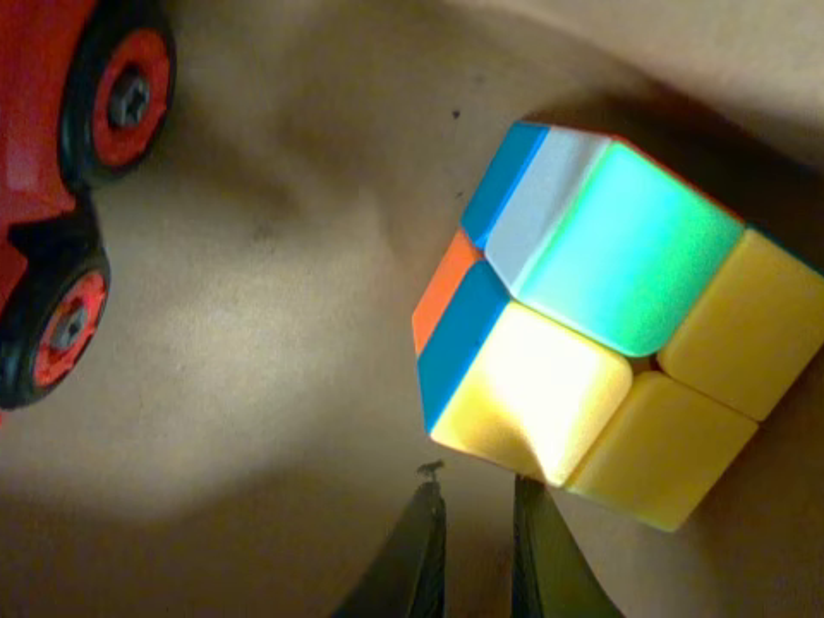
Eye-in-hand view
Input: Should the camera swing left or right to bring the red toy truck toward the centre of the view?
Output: left
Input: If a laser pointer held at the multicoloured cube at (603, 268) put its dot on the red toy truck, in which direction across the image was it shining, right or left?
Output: left
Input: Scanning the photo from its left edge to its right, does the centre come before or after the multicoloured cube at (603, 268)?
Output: before
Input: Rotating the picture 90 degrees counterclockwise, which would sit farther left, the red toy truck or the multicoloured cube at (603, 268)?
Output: the red toy truck
